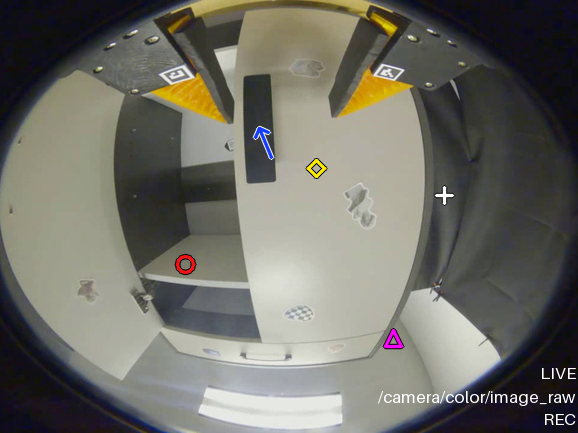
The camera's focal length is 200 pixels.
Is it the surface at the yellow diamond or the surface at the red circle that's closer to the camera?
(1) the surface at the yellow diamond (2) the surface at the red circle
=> (1)
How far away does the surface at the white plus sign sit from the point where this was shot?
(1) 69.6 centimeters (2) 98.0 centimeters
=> (1)
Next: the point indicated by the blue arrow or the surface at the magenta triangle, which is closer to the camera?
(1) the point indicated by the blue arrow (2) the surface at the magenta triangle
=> (1)
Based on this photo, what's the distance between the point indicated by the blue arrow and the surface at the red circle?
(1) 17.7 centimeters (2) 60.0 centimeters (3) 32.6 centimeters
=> (3)
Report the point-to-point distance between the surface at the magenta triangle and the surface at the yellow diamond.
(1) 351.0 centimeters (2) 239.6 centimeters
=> (2)
